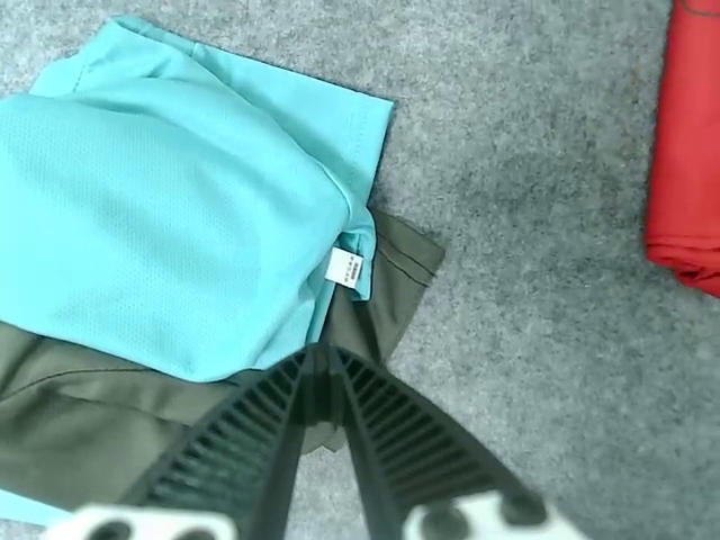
the small tag seen at (345,268), width
Answer:
13 millimeters
